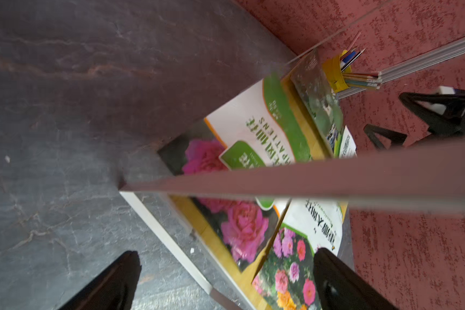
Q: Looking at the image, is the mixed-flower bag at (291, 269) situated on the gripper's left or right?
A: Right.
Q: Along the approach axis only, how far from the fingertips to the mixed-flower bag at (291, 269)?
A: 1.5 in.
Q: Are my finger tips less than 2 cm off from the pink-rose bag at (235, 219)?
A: No.
